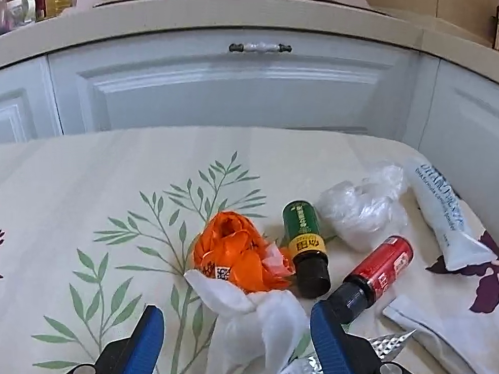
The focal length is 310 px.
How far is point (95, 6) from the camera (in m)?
0.40
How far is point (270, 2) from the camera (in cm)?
43.4
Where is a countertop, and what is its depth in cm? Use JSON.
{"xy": [181, 20], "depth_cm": 42.8}
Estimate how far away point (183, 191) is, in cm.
26.0
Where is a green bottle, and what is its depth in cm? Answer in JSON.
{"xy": [306, 243], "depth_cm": 18.1}
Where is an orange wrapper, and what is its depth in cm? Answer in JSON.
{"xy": [232, 259], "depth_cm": 15.8}
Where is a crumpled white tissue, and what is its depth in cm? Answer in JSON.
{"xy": [258, 345], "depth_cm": 11.9}
